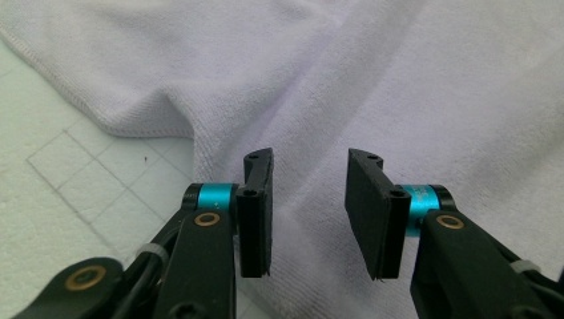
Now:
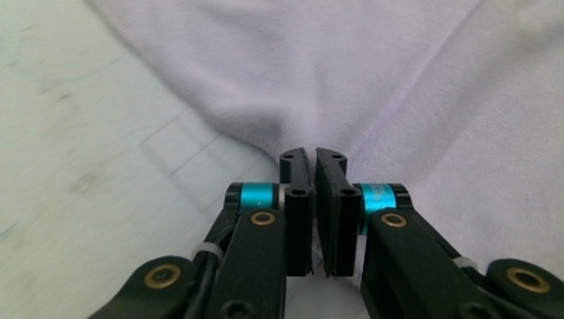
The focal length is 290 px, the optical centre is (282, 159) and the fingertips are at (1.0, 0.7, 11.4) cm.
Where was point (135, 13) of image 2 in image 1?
[29, 23]
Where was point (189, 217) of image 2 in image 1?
[72, 232]
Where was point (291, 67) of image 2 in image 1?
[190, 68]
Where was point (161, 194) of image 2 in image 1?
[44, 211]
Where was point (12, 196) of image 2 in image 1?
out of view
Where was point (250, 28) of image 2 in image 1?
[150, 30]
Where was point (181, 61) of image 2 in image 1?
[74, 70]
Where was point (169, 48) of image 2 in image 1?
[63, 57]
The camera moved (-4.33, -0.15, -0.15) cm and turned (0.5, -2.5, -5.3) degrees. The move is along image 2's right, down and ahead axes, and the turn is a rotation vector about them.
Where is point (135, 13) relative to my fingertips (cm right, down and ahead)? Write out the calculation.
Same point in image 1: (29, 23)
Lens distortion: small
Without the rotation = (29, 23) rotated by (-0.5, 2.5, 5.3) degrees = (64, 9)
Disparity in x = 64 - 135 = -71 px
Pixels from centre = 64 - 282 = -218 px
Depth = (focal length × move right - pixels from centre × move ahead) / disparity = (290 × (-4.33) - (-218) × (-0.15)) / (-71) = (-1255.7 - 32.7) / (-71) = -1288.4 / (-71) = 18.1 cm
Right of the camera ≈ -9.2 cm
Down from the camera ≈ -9.2 cm
From the fingertips = (right, down, depth) - fingertips = (-9.2, -9.2, 18.1) - (1.0, 0.7, 11.4) = (-10.2, -9.9, 6.7) cm
Between the fingers? no
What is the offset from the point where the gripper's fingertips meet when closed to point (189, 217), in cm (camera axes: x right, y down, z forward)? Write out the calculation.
Same point in image 1: (72, 232)
Lens distortion: small
Without the rotation = (72, 232) rotated by (-0.5, 2.5, 5.3) degrees = (85, 214)
Disparity in x = 85 - 189 = -104 px
Pixels from centre = 85 - 282 = -197 px
Depth = (focal length × move right - pixels from centre × move ahead) / disparity = (290 × (-4.33) - (-197) × (-0.15)) / (-104) = (-1255.7 - 29.55) / (-104) = -1285.25 / (-104) = 12.4 cm
Right of the camera = (x - centre x) × depth / focal length = (189 - 282) × 12.4 / 290 = -4.0 cm
Down from the camera = (y - centre y) × depth / focal length = (217 - 159) × 12.4 / 290 = 2.5 cm
From the fingertips = (right, down, depth) - fingertips = (-4.0, 2.5, 12.4) - (1.0, 0.7, 11.4) = (-5.0, 1.8, 1.0) cm
Between the fingers? no
